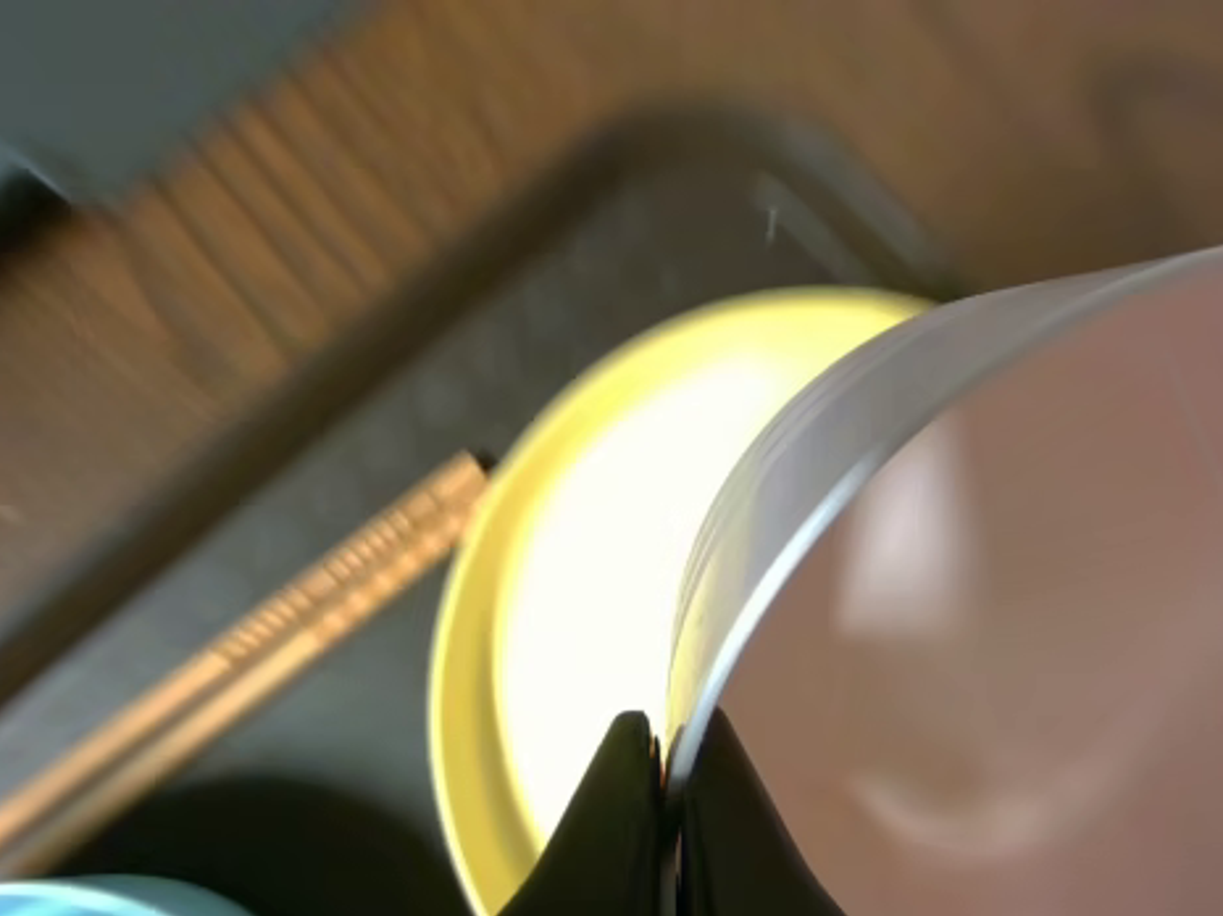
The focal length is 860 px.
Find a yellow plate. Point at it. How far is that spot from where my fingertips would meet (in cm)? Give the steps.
Where the fingertips would meet: pixel (650, 783), depth ≈ 9.5 cm
Yellow plate: pixel (551, 646), depth ≈ 20.0 cm
Ahead = object depth - fingertip depth = 20.0 - 9.5 = 10.5 cm
Right of the fingertips ≈ -2.3 cm
Down from the fingertips ≈ 0.6 cm
Straight-line distance = √(ahead² + right² + down²) = √(10.5² + (-2.3)² + 0.6²) = 10.8 cm
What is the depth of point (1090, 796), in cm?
13.8
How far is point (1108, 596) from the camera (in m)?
0.134
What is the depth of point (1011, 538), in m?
0.130
